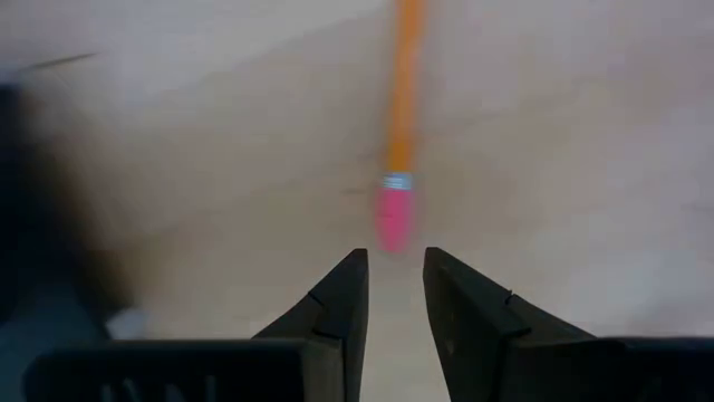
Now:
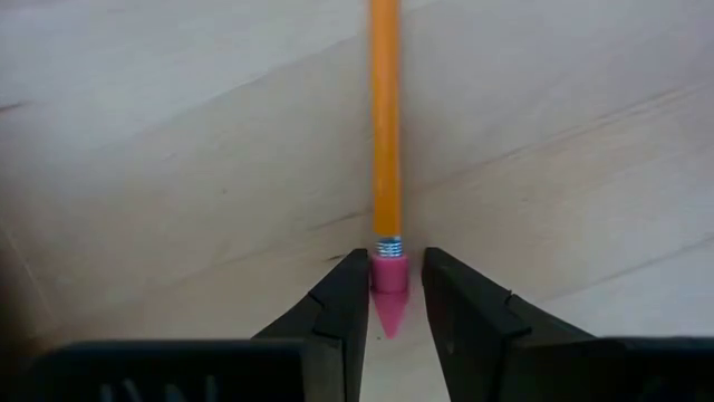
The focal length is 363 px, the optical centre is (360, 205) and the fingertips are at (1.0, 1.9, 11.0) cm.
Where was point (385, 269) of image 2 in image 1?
[397, 197]
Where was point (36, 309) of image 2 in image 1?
[105, 227]
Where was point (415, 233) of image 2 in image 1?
[423, 171]
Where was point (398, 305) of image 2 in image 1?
[405, 226]
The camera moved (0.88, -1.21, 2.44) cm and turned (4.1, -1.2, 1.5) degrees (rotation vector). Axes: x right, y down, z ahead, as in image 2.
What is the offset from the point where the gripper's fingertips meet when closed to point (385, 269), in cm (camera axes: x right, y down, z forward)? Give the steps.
Same point in image 1: (397, 197)
Lens distortion: small
Without the rotation = (397, 197) rotated by (-4.1, 1.2, -1.5) degrees = (405, 222)
Parallax in y = 222 − 269 = -47 px
Pixels from centre = 222 − 205 = 17 px
Depth = (focal length × move down − pixels from centre × move ahead) / parallax = (363 × (-1.21) − 17 × 2.44) / (-47) = (-439.23 − 41.48) / (-47) = -480.71 / (-47) = 10.2 cm
Right of the camera = (x − centre x) × depth / focal length = (385 − 360) × 10.2 / 363 = 0.7 cm
Down from the camera = (y − centre y) × depth / focal length = (269 − 205) × 10.2 / 363 = 1.8 cm
Offset = (right, down, depth) − fingertips = (0.7, 1.8, 10.2) − (1.0, 1.9, 11.0) = (-0.3, -0.1, -0.8) cm
Between the fingers? yes
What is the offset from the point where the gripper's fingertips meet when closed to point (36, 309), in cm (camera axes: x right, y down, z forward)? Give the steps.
Same point in image 1: (105, 227)
Lens distortion: small
Without the rotation = (105, 227) rotated by (-4.1, 1.2, -1.5) degrees = (115, 259)
Parallax in x = 115 − 36 = 79 px
Pixels from centre = 115 − 360 = -245 px
Depth = (focal length × move right − pixels from centre × move ahead) / parallax = (363 × 0.88 − (-245) × 2.44) / 79 = (319.44 − (-597.8)) / 79 = 917.24 / 79 = 11.6 cm
Right of the camera ≈ -10.5 cm
Down from the camera ≈ 3.4 cm
Offset = (right, down, depth) − fingertips = (-10.5, 3.4, 11.6) − (1.0, 1.9, 11.0) = (-11.5, 1.5, 0.6) cm
Between the fingers? no
